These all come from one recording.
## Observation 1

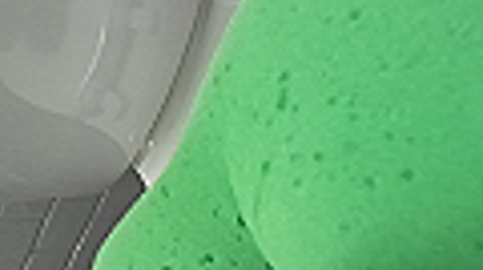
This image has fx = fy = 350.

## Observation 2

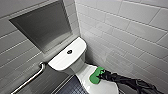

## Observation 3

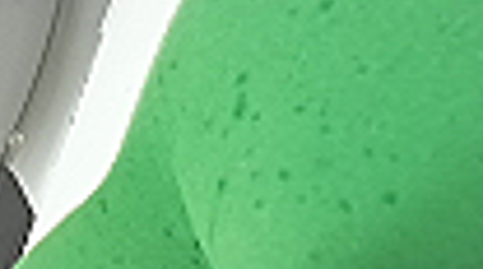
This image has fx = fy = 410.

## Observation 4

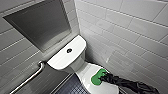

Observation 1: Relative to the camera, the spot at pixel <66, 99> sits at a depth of 31.3 cm.
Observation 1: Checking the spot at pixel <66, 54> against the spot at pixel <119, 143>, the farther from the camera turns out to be the spot at pixel <119, 143>.
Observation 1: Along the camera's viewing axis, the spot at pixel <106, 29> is 30.2 cm out.
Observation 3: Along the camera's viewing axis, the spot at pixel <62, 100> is 33.4 cm out.
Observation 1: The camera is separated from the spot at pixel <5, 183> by 34.3 cm.
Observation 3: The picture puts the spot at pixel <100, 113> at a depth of 23.2 cm.
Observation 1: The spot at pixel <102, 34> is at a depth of 30.2 cm.
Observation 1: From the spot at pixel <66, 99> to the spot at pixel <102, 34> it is 6.7 cm.
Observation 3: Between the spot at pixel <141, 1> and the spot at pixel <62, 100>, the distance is 15.2 cm.
